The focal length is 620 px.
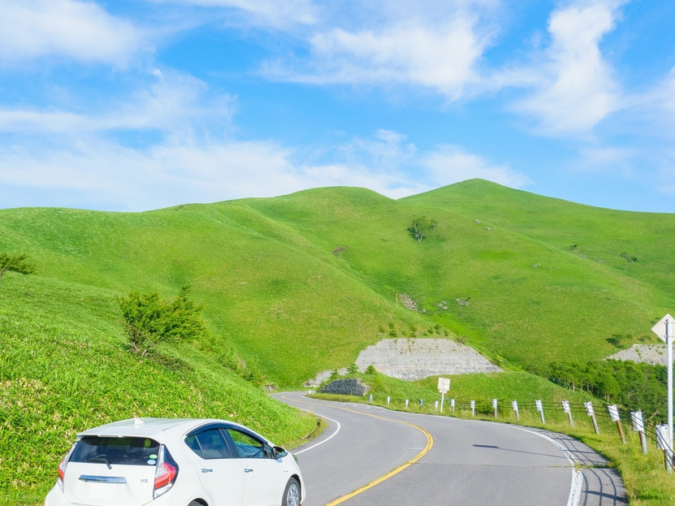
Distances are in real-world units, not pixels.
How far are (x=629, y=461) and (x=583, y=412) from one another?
4704 centimetres

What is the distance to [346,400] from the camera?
52.5 meters

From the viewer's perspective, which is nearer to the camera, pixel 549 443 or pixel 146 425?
pixel 146 425

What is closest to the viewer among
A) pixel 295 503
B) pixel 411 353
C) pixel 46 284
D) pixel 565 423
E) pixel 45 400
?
pixel 295 503

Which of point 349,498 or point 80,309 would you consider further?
point 80,309

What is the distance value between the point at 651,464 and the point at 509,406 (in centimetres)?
5168

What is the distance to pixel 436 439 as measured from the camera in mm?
21884

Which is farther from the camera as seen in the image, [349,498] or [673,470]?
[673,470]

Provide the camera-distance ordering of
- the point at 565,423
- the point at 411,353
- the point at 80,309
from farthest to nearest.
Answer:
the point at 411,353 → the point at 80,309 → the point at 565,423

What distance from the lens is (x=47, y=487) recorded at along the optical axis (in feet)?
34.4

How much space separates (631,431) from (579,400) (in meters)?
57.3

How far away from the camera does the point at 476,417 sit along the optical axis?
1408 inches

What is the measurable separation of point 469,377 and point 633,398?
2087cm

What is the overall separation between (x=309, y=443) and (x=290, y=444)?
0.98 m

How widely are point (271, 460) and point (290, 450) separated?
1020 cm

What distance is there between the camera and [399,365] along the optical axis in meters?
79.4

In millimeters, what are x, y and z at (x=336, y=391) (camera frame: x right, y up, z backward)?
(-182, -13529, -59800)

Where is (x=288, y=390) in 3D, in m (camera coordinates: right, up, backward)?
(-5.67, -15.78, -70.01)

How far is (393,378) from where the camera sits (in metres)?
73.8

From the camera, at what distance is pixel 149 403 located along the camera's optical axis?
17129mm

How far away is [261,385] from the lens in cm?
5921

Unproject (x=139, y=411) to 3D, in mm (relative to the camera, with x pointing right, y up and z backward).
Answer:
(-5403, -4319, -16152)

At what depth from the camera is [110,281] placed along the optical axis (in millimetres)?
76781
